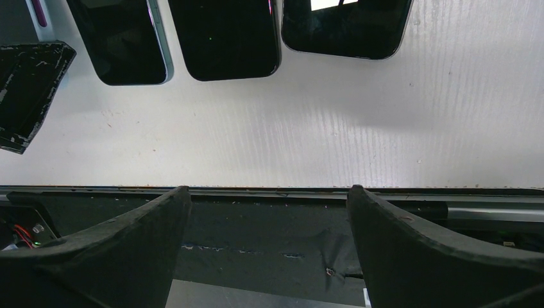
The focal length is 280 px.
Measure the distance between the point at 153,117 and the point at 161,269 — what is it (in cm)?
17.0

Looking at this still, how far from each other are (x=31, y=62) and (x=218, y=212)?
7.47 inches

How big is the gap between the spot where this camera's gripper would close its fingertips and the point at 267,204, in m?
0.109

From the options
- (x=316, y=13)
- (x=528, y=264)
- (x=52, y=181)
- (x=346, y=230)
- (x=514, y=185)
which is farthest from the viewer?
(x=52, y=181)

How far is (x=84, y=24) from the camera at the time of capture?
21.1cm

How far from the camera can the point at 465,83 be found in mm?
163

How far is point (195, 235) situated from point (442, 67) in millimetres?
276

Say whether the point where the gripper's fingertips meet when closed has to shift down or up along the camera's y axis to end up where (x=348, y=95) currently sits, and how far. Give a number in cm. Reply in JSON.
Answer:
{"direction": "up", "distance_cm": 5.9}

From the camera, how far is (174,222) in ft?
0.393

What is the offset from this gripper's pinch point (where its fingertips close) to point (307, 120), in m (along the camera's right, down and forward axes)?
(0.027, -0.044, 0.054)

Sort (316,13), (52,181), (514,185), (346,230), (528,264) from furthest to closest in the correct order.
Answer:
(52,181)
(346,230)
(514,185)
(316,13)
(528,264)

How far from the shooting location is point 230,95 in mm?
211

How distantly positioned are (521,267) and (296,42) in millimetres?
159

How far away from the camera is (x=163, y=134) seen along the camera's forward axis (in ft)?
0.818

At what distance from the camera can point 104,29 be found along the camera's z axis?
20.8 centimetres

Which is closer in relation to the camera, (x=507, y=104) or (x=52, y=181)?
(x=507, y=104)

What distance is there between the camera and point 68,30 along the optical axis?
22.2 centimetres

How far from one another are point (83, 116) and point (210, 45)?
0.540 ft

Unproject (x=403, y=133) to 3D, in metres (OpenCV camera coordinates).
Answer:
(0.089, -0.016, 0.188)

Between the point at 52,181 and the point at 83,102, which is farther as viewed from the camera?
the point at 52,181

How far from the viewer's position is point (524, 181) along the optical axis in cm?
18.2

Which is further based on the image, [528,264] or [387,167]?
[387,167]

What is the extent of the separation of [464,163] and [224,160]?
0.182 metres

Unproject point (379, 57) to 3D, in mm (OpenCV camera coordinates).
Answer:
(64, -59, 165)

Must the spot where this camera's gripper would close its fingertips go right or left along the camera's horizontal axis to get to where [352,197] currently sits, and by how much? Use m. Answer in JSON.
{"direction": "right", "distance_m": 0.041}

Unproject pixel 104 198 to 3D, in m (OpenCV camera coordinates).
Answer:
(-0.196, 0.049, 0.321)

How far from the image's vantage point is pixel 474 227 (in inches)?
8.17
